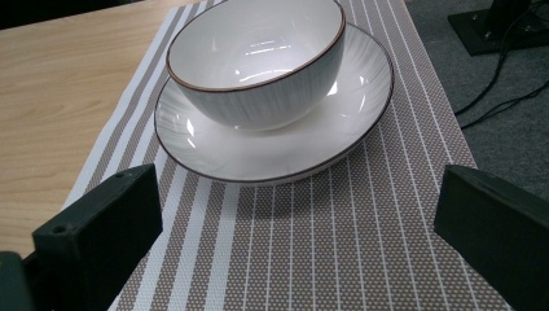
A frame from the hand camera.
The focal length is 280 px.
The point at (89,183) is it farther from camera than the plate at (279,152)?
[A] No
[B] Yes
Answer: B
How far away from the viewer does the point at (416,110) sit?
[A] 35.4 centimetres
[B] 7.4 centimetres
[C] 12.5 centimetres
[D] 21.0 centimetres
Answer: D
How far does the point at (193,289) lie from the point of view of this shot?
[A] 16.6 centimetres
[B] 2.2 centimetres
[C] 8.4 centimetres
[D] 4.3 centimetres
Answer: A
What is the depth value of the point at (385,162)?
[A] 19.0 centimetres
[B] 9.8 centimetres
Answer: A
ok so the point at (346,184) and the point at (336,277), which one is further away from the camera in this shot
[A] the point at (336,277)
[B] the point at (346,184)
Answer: B
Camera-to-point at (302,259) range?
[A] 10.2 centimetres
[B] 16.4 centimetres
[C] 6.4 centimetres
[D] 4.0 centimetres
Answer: B
